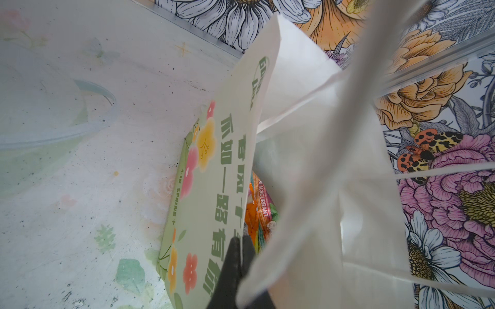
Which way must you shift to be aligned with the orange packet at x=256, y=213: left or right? right
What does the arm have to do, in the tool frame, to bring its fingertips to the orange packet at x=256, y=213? right 1.8 centimeters; down 5.3 centimeters; forward 7.5 centimeters
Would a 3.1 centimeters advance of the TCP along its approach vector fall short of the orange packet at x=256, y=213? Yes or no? yes
